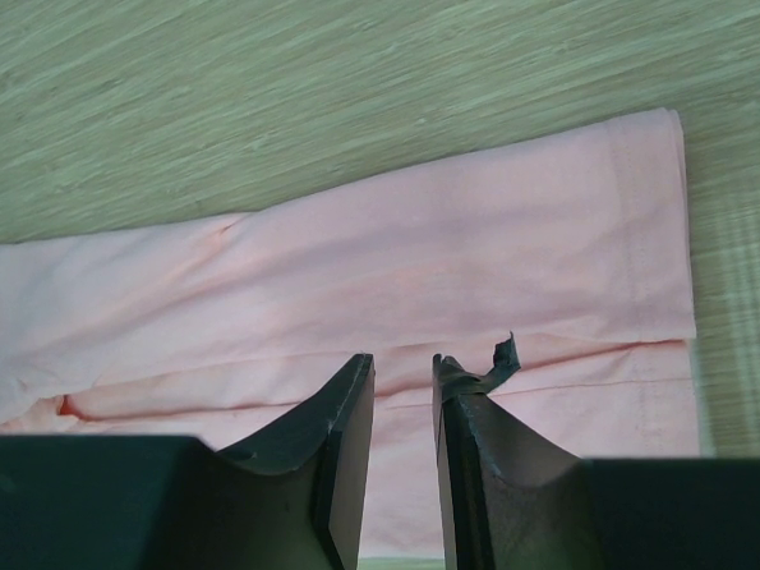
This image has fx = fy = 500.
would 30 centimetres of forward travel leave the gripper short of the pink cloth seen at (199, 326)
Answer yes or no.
no
